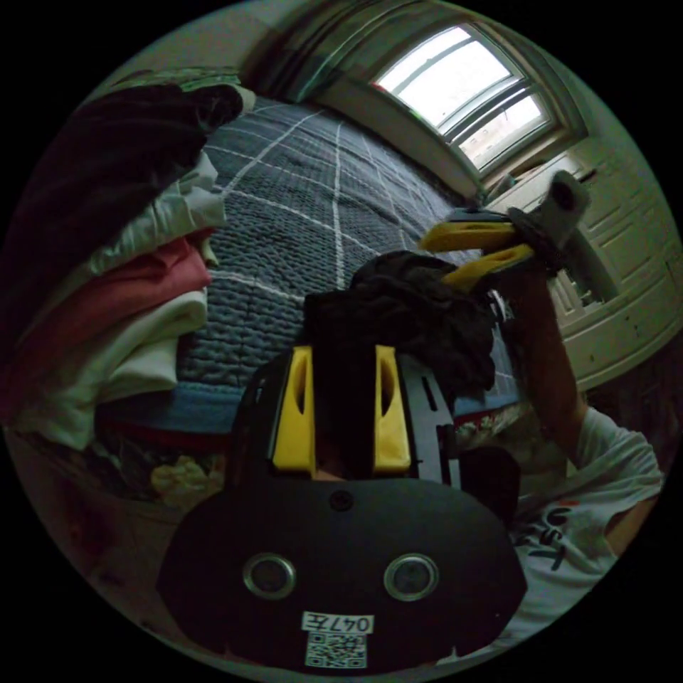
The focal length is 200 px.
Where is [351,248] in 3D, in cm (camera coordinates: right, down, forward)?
(1.5, -19.4, 36.7)

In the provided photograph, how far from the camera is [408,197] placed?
31.86 inches

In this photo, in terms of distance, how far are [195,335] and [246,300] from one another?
0.071 metres

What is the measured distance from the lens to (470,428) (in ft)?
1.382

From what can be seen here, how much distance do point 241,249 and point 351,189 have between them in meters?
0.454

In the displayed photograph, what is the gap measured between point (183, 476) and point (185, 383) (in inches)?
3.66

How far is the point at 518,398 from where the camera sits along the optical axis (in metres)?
0.805

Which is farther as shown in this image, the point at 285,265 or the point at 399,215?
the point at 399,215

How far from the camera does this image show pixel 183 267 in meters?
0.138

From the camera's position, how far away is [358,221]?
1.414ft

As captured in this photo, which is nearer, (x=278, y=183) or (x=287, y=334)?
(x=287, y=334)

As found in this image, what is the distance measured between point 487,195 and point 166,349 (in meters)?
3.281

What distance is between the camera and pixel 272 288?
0.240m

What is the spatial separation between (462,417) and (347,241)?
1.509ft

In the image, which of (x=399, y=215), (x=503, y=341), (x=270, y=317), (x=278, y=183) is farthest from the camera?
(x=503, y=341)

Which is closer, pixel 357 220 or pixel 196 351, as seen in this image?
pixel 196 351

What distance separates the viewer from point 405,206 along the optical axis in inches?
27.69

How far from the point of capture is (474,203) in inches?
74.75

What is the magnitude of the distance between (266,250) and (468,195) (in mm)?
3049

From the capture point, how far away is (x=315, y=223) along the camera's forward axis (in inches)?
13.33

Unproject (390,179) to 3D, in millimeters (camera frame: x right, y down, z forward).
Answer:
(235, -846, 789)

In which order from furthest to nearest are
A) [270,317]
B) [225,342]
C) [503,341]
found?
1. [503,341]
2. [270,317]
3. [225,342]

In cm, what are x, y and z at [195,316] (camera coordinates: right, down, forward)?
(-13.5, -2.8, 15.3)
